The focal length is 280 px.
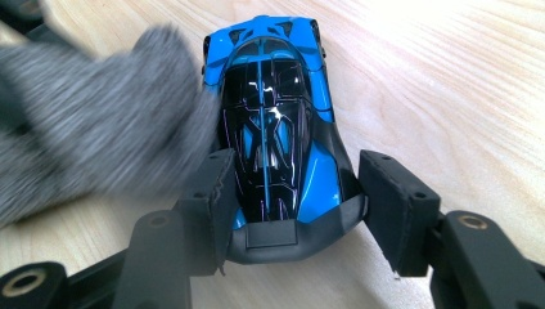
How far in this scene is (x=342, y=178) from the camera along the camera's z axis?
89 mm

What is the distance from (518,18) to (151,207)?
9.51 inches

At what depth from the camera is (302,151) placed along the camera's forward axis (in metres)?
0.11

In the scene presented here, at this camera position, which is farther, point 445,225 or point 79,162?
point 79,162

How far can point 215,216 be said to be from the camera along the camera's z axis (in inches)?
2.75

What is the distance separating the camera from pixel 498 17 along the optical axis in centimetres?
17.4

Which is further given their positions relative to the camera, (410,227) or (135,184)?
(135,184)

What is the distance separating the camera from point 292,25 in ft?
0.52

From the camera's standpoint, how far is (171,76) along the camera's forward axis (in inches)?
4.54

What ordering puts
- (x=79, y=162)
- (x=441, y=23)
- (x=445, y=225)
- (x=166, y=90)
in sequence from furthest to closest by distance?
(x=441, y=23)
(x=166, y=90)
(x=79, y=162)
(x=445, y=225)

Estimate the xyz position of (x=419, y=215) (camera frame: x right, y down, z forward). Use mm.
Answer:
(35, 14, 65)

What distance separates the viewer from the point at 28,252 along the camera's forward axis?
0.14 metres

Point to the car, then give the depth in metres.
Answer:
(276,129), 0.117 metres

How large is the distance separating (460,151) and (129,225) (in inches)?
6.57

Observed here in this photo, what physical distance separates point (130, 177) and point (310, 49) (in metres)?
0.10

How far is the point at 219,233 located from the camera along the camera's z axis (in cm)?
7.2

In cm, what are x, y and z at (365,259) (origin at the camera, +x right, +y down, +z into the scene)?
(3.9, 4.4, 11.7)
